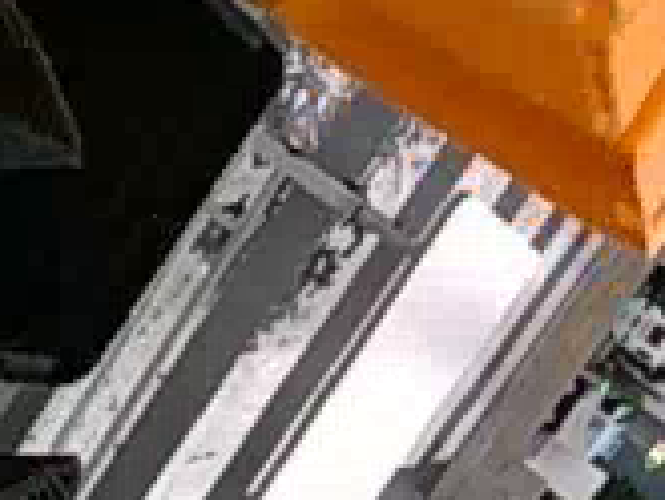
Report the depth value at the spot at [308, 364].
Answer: approx. 308.8 centimeters
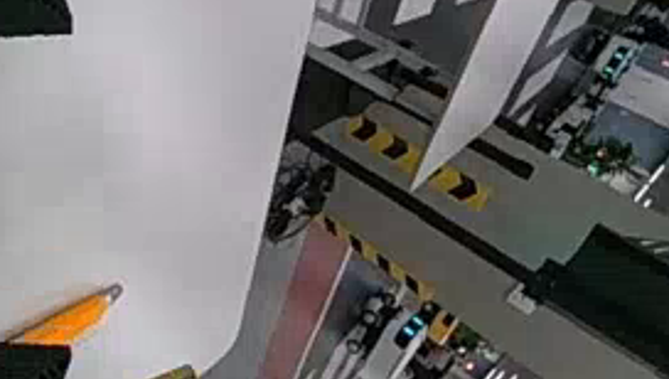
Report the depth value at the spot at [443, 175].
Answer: approx. 265.4 centimeters
